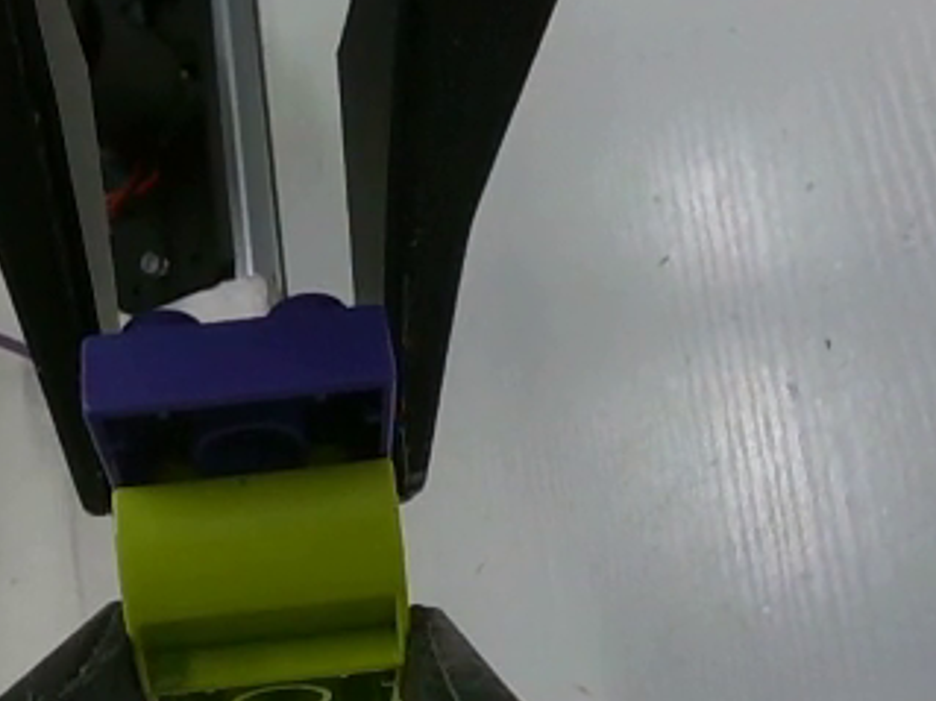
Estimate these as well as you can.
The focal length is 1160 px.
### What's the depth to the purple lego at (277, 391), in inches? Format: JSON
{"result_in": 4.4}

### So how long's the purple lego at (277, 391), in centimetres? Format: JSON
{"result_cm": 3.0}

